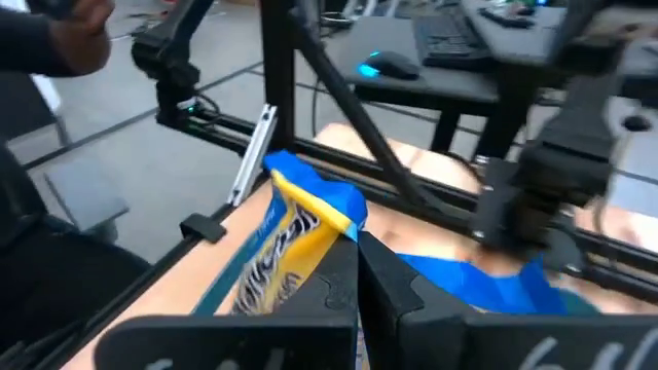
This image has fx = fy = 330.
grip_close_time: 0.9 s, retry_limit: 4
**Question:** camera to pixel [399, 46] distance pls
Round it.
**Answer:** 96 centimeters.

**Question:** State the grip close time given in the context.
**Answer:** The grip close time is 0.9 s.

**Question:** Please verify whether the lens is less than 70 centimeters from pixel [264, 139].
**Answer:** Yes.

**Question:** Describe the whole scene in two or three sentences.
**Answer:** A black gripper reaches over a light wooden surface, close to a crinkled blue and yellow item with lettering on it. Black frame bars and robot-like hardware stand around the work surface. Behind them is a grey tiled floor and a desk holding computer accessories.

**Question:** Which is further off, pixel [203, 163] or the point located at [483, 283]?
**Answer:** Pixel [203, 163].

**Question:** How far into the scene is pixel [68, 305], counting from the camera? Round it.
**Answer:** 47 centimeters.

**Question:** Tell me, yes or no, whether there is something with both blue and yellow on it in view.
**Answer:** Yes, there is a blue and yellow item in view.

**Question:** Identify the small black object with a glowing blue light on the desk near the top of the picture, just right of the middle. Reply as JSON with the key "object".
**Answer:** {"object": "computer mouse"}

